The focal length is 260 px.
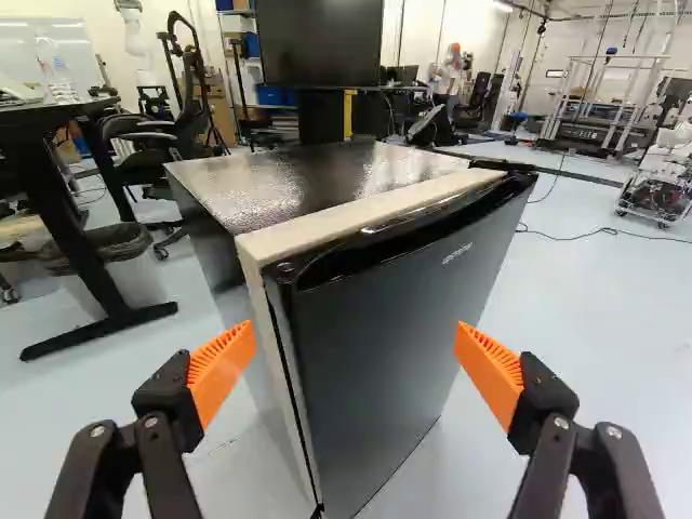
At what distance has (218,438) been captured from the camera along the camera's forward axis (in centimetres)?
76.5

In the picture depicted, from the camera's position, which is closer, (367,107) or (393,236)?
(393,236)

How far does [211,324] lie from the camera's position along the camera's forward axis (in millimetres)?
1132

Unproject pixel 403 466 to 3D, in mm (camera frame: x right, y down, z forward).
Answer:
(133, 554, 730)

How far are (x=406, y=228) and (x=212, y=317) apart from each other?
1177 mm

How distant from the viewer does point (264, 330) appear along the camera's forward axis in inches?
10.18

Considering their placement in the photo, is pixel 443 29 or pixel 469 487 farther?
pixel 443 29

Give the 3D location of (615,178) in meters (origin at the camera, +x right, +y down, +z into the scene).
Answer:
(3.746, -1.352, 3.637)

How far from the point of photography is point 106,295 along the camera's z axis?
978mm

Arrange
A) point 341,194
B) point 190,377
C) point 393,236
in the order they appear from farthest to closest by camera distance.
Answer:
point 341,194 → point 393,236 → point 190,377

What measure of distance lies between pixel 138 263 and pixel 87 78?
10.465 feet

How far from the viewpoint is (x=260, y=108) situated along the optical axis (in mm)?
4339

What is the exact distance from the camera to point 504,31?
23.426 ft

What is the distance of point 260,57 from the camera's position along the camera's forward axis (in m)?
2.85

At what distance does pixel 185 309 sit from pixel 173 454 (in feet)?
4.41

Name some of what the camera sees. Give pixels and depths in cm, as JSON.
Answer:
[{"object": "bin", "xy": [108, 254], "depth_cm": 100.4}, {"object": "fridge door", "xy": [399, 335], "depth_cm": 33.3}]

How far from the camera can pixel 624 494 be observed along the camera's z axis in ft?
0.25

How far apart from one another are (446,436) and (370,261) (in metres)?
0.81
